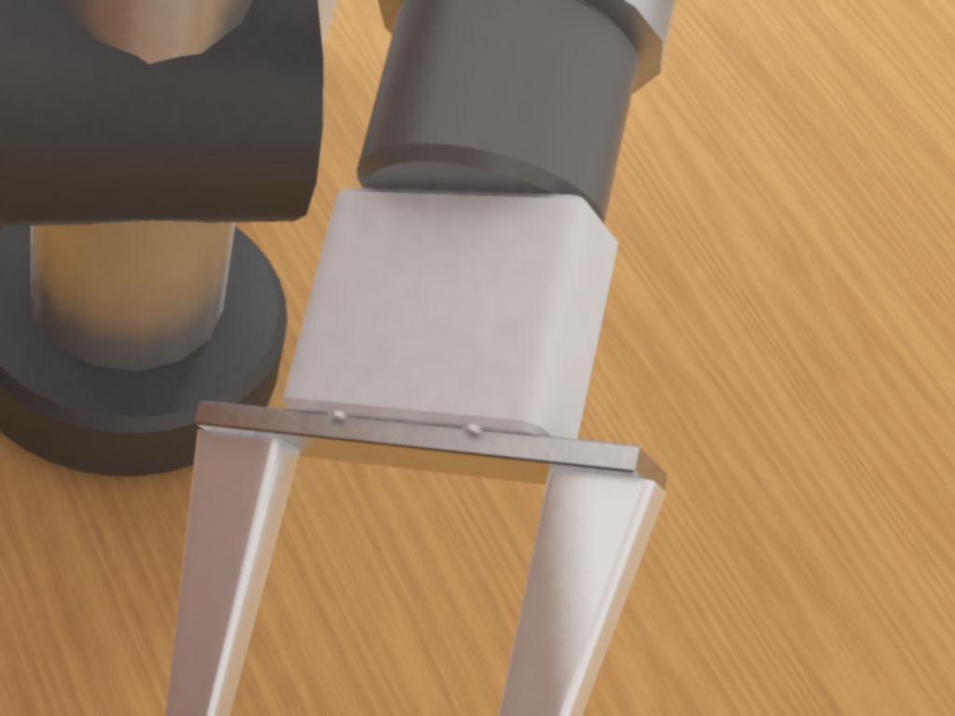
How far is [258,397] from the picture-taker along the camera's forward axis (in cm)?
63.2

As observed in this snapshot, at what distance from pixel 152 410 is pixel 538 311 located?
0.898 ft

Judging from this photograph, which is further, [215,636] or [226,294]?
[226,294]

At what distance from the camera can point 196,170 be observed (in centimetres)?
52.4

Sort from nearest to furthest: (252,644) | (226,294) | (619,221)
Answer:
(252,644), (226,294), (619,221)

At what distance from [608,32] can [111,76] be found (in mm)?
184

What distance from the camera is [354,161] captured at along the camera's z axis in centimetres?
75.5

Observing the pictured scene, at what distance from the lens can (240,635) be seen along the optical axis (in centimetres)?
37.8

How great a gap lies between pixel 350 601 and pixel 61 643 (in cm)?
10.3

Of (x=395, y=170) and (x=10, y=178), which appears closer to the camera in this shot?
(x=395, y=170)

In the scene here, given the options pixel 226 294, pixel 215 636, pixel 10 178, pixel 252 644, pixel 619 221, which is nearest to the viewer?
pixel 215 636

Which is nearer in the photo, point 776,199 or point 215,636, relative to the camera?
point 215,636

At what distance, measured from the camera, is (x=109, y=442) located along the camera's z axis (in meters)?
0.601

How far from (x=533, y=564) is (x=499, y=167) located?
0.087 m

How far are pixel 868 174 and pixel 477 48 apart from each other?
0.492 metres

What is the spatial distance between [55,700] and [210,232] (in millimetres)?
166

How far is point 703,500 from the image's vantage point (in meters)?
0.673

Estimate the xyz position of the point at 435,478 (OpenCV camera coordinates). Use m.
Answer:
(-0.016, 0.047, 0.652)

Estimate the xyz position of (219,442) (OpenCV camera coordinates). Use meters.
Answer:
(-0.061, 0.020, 0.393)

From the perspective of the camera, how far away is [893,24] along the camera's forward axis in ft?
2.991

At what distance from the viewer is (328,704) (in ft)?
1.906

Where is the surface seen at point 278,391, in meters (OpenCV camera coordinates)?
(-0.079, 0.013, 0.663)

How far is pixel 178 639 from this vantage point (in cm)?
38.0
